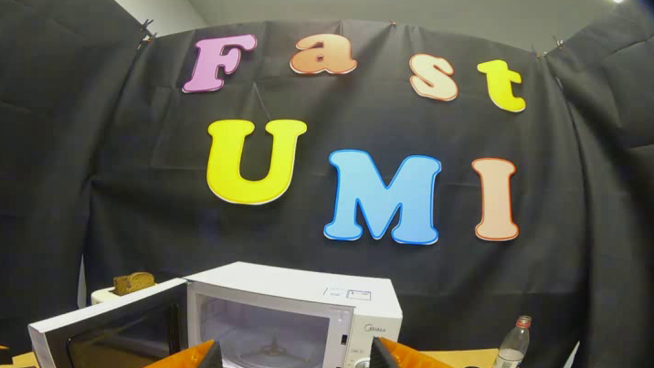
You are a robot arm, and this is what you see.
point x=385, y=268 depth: 808 millimetres
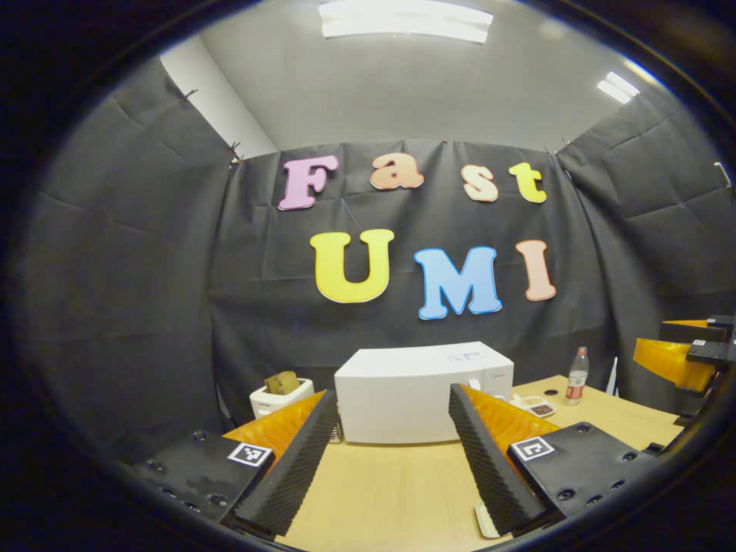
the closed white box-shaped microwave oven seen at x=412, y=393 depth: 510 millimetres
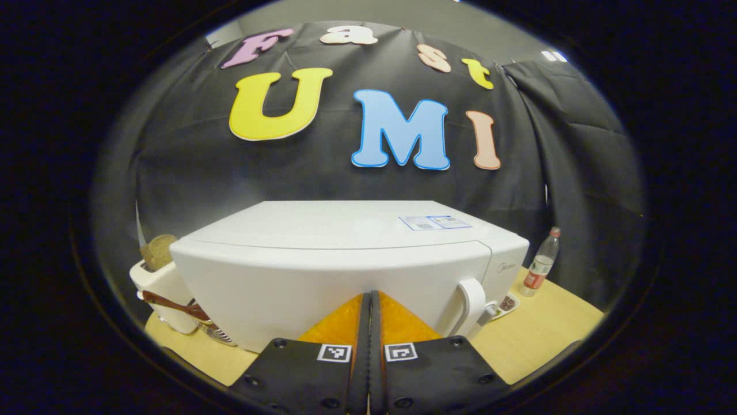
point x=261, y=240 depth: 163 millimetres
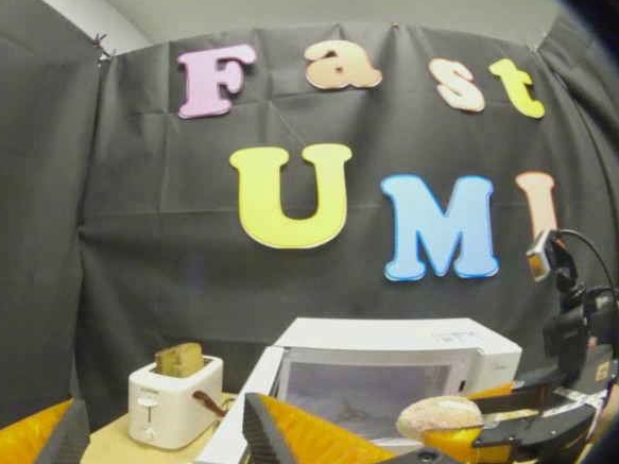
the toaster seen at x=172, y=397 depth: 493 millimetres
